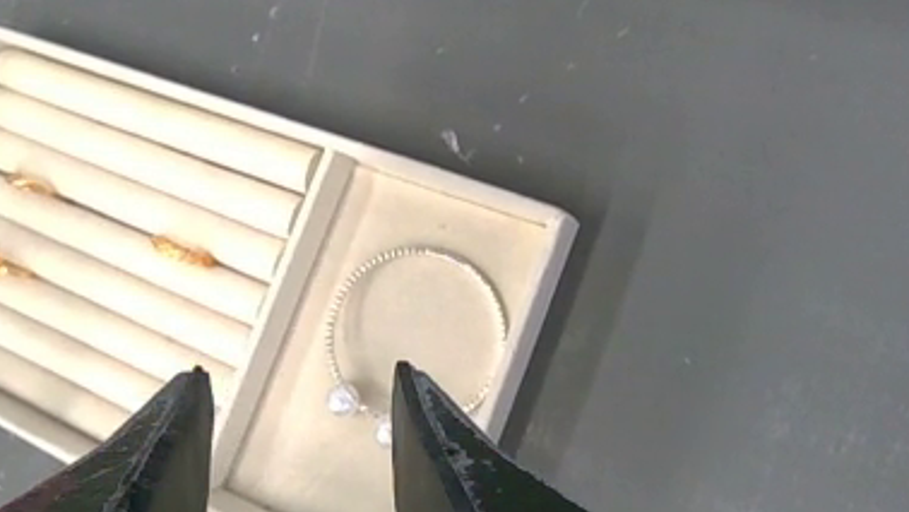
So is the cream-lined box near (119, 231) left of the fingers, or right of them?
The cream-lined box near (119, 231)? left.

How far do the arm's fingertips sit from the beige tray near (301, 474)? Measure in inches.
Around 6.8 inches to the beige tray near (301, 474).

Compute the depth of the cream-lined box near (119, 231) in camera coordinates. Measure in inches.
It's roughly 13.2 inches from the lens.

